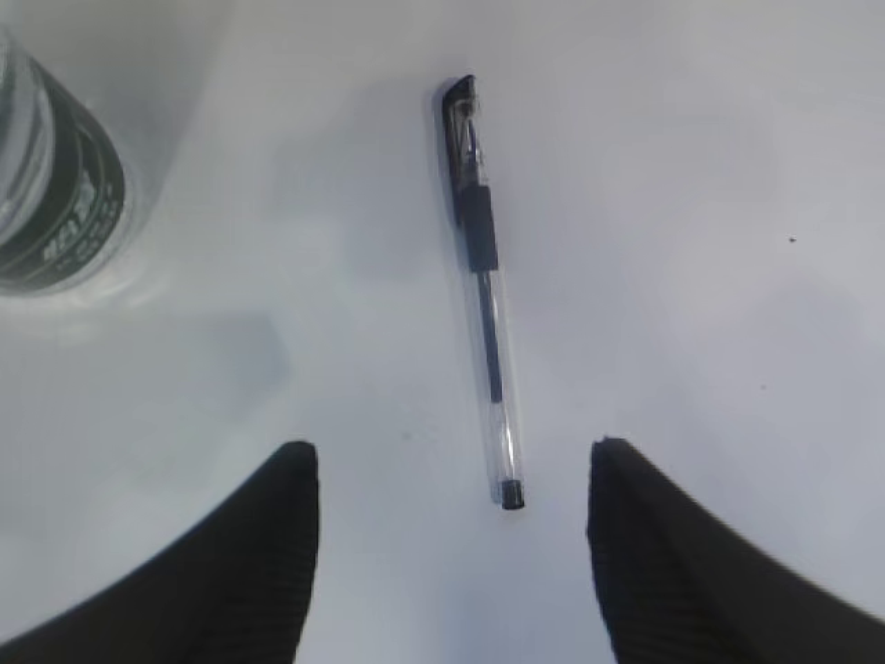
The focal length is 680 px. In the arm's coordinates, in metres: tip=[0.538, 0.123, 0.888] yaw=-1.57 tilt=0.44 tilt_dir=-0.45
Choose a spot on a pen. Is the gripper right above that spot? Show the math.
Pen: pixel (472, 192)
Going straight down, the gripper lands at: (386, 410)
Error right in the picture ~ 0.029 m
Error up in the picture ~ 0.075 m
Picture right, in the arm's axes = (cos(yaw), sin(yaw)) = (cos(-1.57), sin(-1.57)) = (0.001, -1.000)
Picture up, in the arm's axes = (-sin(yaw), cos(yaw)) = (1.000, 0.001)
Move = error right * picture right + error up * picture up = 0.029 * (0.001, -1.000) + 0.075 * (1.000, 0.001) = (0.075, -0.029) m
Goal = tip + move = (0.538, 0.123) + (0.075, -0.029) = (0.613, 0.094) m
Length of the move = sqrt(0.075**2 + (-0.029)**2) = 0.080 m
Lined up (within 0.02 m)? 0.080 >= 0.02, so no
